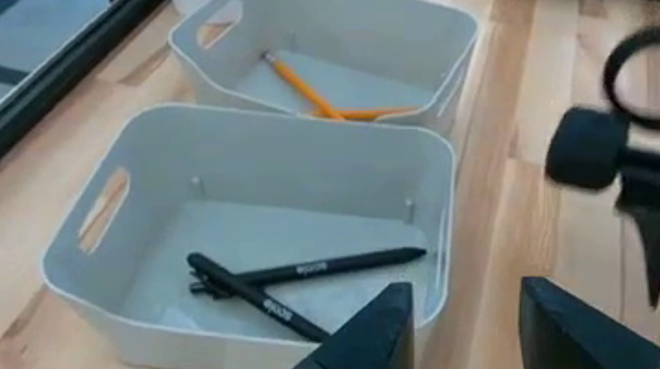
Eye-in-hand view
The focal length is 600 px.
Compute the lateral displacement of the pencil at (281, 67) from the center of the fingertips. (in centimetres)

Left: 12.0 centimetres

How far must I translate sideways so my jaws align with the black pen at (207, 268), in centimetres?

Left: 13.0 centimetres

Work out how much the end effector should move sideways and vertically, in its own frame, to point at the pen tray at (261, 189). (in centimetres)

Left: 11.0 centimetres; down: 7.4 centimetres

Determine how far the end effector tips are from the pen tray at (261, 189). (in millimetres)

314 millimetres

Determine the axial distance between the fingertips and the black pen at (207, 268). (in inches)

8.8 inches

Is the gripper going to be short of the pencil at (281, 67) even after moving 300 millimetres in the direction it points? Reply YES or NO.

YES

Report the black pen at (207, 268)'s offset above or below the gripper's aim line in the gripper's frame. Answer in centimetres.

Down: 10.3 centimetres

